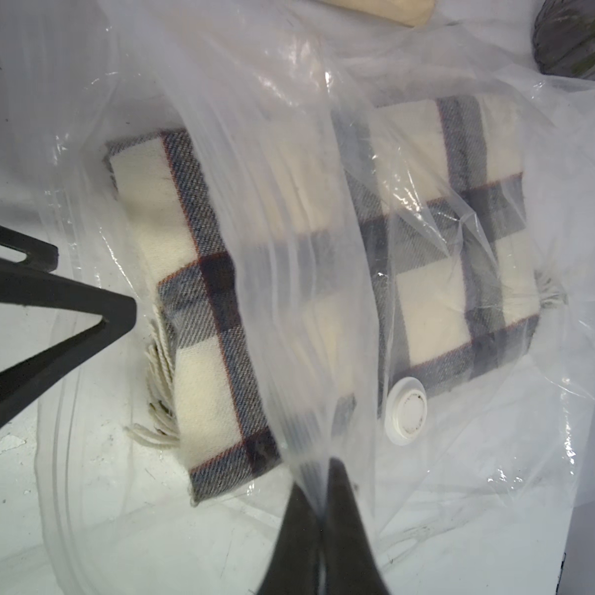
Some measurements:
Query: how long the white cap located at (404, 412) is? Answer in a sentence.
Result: It's about 7 centimetres long.
